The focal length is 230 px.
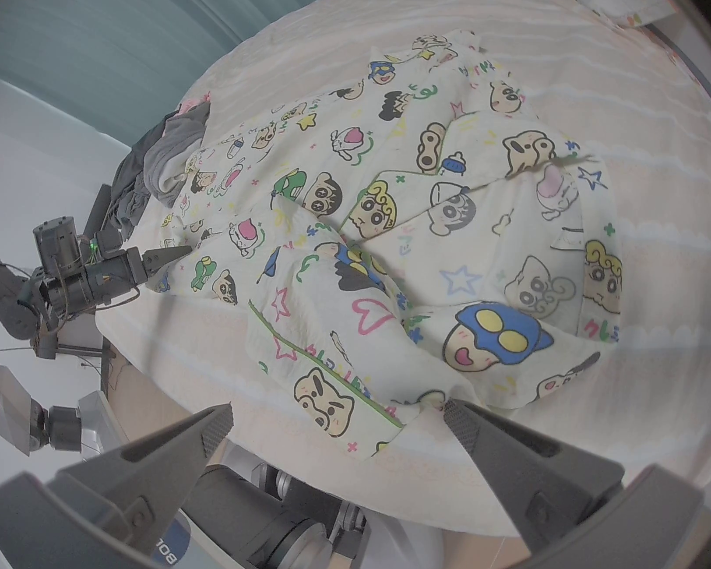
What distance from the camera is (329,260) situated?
0.499ft

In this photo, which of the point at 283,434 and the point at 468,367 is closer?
the point at 468,367

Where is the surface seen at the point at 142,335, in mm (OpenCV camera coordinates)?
(-401, 94, 314)

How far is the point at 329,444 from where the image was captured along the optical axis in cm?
15.0

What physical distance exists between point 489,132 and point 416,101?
0.066 m

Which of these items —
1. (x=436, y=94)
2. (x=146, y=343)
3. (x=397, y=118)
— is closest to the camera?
(x=436, y=94)

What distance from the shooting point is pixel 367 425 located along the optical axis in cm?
14.4

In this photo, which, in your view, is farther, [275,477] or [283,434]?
[275,477]

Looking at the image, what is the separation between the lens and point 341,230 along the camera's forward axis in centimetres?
17.6

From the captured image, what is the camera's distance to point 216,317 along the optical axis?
227 mm

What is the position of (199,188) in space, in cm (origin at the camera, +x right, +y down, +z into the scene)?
(-26.5, -17.0, 32.2)

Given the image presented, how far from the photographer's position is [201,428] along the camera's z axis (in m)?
0.058

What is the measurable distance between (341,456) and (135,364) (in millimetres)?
468

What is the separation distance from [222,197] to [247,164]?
5.8 centimetres

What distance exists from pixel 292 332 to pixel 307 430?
0.082 metres

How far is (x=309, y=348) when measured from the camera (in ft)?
0.553

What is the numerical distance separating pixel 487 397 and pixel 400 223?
13.2 cm

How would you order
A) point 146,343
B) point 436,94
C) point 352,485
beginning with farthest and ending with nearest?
1. point 146,343
2. point 436,94
3. point 352,485

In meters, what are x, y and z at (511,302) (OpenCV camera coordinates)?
(0.096, 0.010, 0.125)

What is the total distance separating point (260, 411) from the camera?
18.0cm

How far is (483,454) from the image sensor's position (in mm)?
65

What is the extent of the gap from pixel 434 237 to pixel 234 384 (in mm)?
227

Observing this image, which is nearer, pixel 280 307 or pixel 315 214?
pixel 280 307
